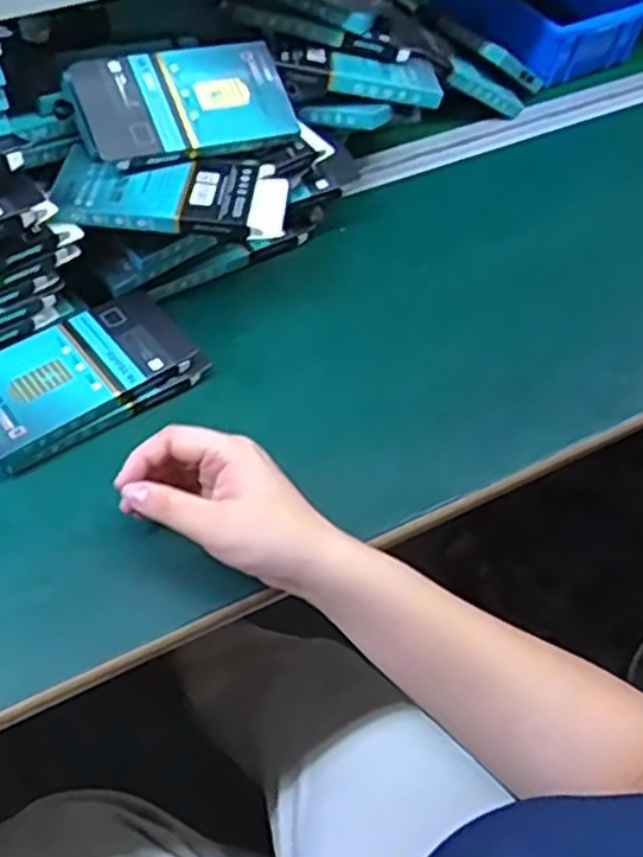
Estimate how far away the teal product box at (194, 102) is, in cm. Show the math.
Opposite edges: (74, 114), (287, 92)
Physical size ≈ 15.1 cm
Apparent size = √((287 - 74)² + (114 - 92)²) = 214 px
Focal length ≈ 810 px
Distance = focal length · physical size / apparent size = 810 · 15.1 / 214 = 57.2 cm
